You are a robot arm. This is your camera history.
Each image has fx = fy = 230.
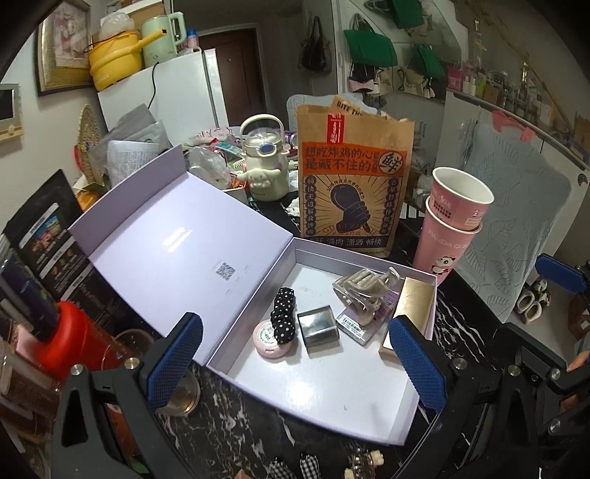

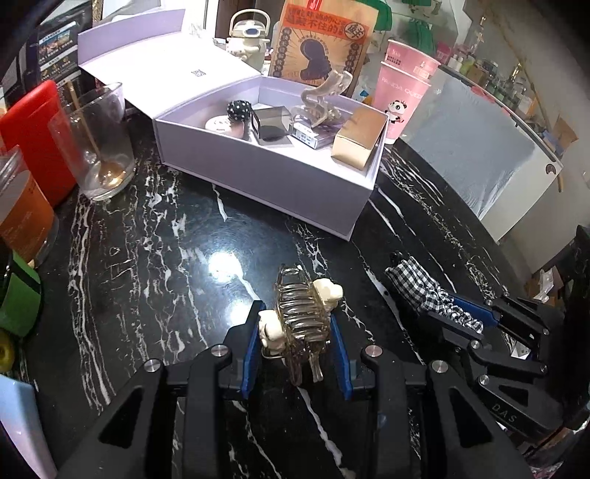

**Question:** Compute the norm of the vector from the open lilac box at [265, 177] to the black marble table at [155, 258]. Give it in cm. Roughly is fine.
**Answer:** 11cm.

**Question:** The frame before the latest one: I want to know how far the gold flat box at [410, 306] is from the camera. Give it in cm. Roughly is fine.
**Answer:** 25cm.

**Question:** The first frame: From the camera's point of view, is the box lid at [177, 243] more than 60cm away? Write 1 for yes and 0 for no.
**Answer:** 0

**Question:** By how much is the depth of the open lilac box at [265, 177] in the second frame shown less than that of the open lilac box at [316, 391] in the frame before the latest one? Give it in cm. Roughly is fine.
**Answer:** 5cm.

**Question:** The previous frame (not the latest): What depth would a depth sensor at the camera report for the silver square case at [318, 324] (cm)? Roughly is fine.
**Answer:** 26cm.

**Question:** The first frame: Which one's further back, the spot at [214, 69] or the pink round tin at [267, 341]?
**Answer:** The spot at [214, 69].

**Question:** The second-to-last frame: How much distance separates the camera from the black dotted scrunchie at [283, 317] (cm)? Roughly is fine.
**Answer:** 26cm.

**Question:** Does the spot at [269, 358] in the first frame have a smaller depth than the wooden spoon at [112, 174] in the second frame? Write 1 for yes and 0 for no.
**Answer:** 0

